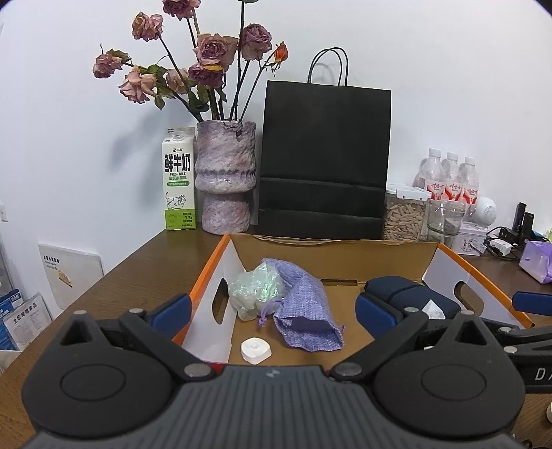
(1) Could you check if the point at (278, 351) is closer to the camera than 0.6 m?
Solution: Yep.
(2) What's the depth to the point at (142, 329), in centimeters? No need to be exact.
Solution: That's 8 cm.
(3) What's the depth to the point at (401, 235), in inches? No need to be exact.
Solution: Roughly 21 in.
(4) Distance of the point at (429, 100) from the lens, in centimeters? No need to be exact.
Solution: 51 cm.
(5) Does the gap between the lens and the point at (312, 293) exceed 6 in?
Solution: Yep.
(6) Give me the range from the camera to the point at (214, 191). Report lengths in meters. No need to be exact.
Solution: 0.51 m, roughly.
